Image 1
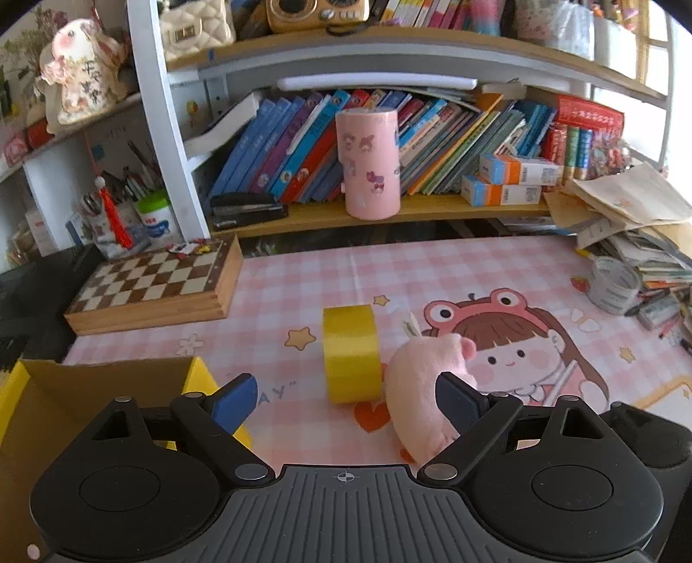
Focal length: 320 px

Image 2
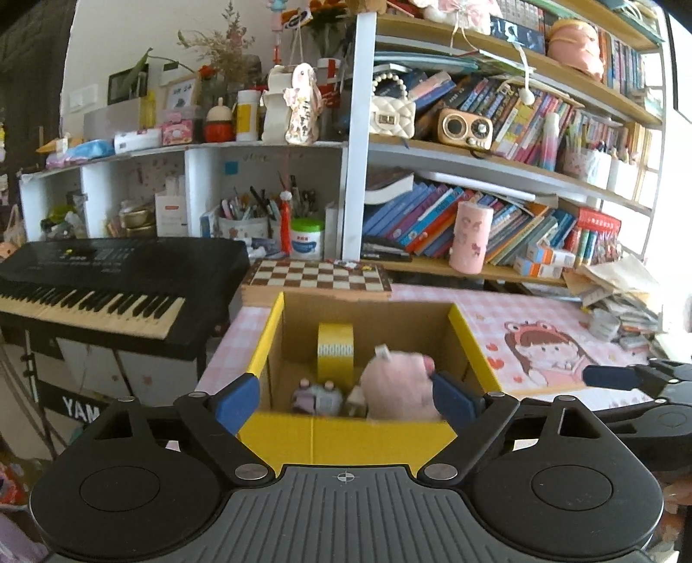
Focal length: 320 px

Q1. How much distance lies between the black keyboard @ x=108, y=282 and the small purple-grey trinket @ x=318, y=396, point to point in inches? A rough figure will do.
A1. 22

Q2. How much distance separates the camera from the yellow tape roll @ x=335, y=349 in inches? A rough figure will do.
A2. 14

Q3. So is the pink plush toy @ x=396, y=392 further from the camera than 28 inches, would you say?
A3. No.

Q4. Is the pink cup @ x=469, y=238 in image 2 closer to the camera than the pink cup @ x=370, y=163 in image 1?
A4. No.

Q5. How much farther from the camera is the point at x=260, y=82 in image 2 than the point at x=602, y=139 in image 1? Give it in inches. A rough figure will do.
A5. 9

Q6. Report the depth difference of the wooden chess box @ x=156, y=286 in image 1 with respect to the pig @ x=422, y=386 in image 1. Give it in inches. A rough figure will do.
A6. 6

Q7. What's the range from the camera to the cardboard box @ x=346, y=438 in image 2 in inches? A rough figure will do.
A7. 9

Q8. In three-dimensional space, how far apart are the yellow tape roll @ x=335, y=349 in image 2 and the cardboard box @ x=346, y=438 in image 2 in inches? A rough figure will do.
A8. 6

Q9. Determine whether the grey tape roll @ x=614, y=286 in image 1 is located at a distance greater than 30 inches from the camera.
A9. No.

